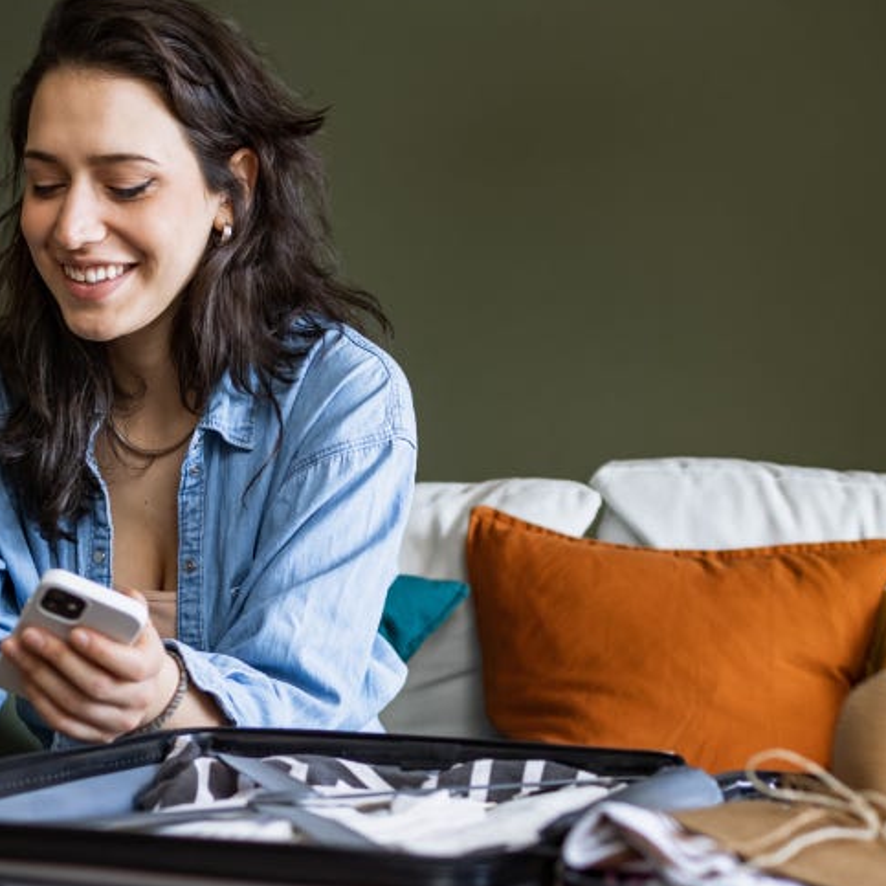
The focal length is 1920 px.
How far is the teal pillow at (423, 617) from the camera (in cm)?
226.6
